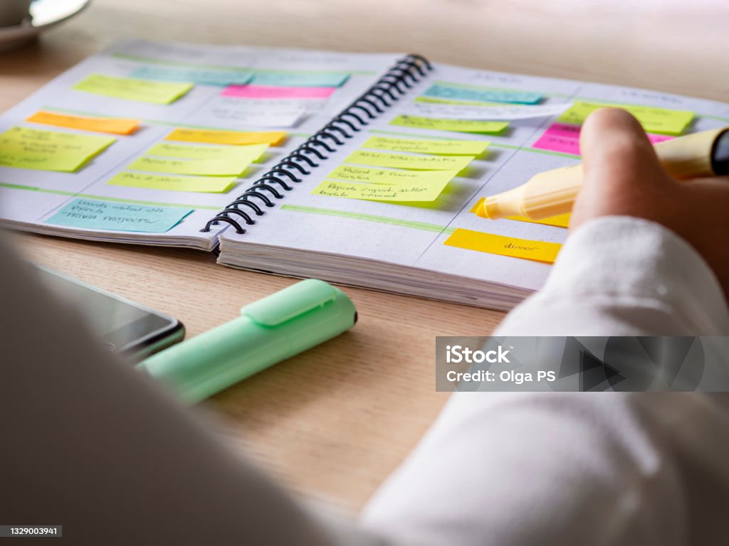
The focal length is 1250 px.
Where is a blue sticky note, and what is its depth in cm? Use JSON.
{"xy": [118, 215], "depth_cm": 60.4}
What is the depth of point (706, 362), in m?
0.420
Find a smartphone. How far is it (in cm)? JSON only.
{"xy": [117, 316], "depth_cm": 50.6}
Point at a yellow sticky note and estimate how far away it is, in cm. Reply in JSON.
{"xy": [640, 114], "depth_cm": 67.6}
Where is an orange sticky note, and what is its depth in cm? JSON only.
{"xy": [505, 245], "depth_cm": 54.8}
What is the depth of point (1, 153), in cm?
67.8
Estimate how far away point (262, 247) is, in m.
0.561
